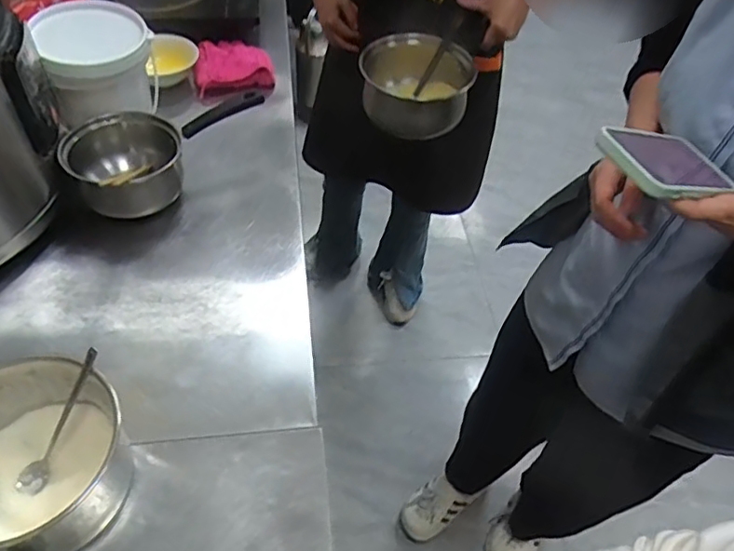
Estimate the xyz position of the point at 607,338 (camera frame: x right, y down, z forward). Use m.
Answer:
(0.319, 0.083, 0.776)

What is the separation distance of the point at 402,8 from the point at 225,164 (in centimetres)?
40.2

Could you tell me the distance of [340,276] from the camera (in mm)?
1867

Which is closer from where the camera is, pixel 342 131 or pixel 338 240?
pixel 342 131

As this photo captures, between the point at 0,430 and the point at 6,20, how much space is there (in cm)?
51.4

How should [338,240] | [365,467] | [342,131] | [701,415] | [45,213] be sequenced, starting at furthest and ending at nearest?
[338,240] > [365,467] > [342,131] > [45,213] > [701,415]

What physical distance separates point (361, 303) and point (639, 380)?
1153 millimetres

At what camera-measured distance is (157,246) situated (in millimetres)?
910

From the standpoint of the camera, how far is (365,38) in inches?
43.28

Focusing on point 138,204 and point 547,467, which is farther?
point 547,467

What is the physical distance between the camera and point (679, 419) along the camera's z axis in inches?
28.88

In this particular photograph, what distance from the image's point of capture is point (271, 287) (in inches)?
33.54

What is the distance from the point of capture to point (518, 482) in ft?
4.61

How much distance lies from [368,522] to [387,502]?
75 mm

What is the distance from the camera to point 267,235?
0.89 m

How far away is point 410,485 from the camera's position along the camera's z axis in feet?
4.94

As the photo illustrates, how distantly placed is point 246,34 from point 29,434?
0.92 meters

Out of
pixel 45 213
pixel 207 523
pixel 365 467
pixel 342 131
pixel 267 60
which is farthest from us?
pixel 365 467

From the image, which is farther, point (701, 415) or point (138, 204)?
point (138, 204)

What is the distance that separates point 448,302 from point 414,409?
402 mm

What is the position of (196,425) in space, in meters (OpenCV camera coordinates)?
(-0.209, 0.184, 0.717)

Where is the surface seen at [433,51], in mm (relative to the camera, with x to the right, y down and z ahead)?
(108, -362, 947)

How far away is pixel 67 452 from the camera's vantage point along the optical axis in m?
0.66
